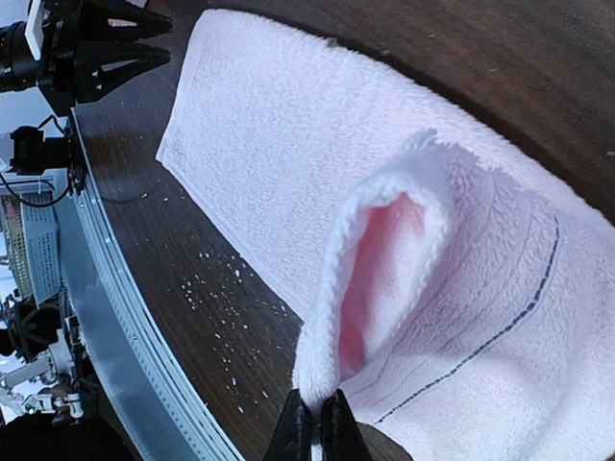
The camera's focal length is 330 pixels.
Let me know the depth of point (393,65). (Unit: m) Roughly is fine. The depth is 0.15 meters.
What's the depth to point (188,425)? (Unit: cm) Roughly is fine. Roughly 36 centimeters from the viewpoint.
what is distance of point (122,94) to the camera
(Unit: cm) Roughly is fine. Close to 35 centimeters.
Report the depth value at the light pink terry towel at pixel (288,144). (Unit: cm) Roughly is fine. It's roughly 20 centimeters from the lens.
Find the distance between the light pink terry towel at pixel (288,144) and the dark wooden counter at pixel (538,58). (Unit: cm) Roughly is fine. Best guess: 15 centimeters.
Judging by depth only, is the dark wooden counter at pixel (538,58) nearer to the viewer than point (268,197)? Yes.
